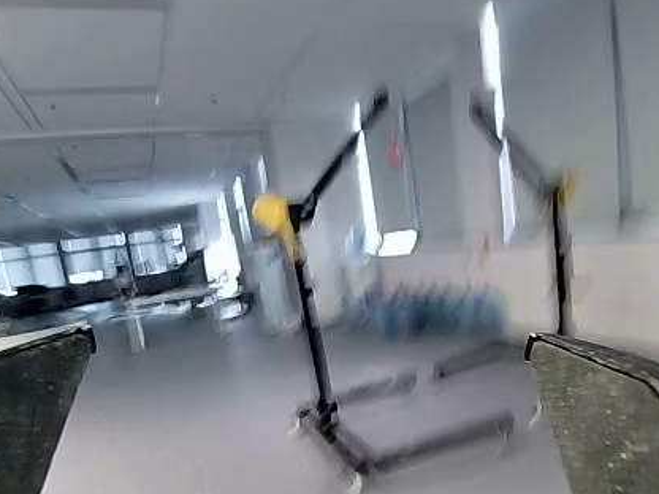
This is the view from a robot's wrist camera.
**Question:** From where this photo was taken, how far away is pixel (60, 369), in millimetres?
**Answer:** 82 millimetres.

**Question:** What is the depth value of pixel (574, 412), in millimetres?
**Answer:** 78 millimetres.

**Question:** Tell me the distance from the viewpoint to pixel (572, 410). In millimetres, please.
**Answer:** 79 millimetres.

